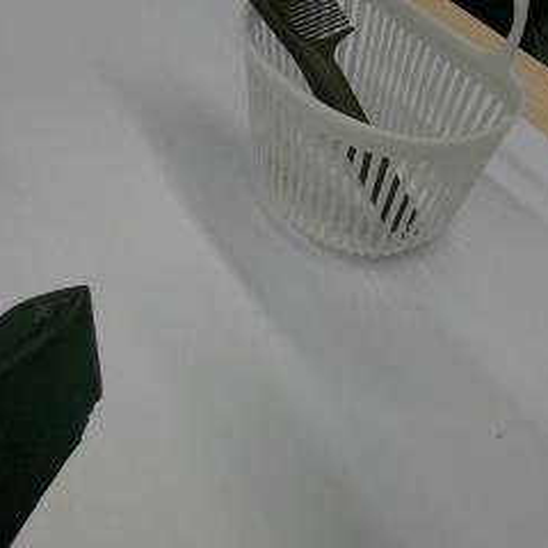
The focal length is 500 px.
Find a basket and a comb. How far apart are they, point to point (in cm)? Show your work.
Basket: pixel (373, 149), depth: about 20.2 cm
Comb: pixel (320, 58), depth: about 24.5 cm
Gap across the image: about 5.9 cm
Depth gap = 24.5 - 20.2 = 4.3 cm
Distance = sqrt(gap across the image^2 + depth gap^2) = sqrt(5.9^2 + 4.3^2) = 7.3 cm
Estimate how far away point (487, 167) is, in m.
0.320
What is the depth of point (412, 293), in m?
0.266
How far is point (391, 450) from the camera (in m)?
0.220
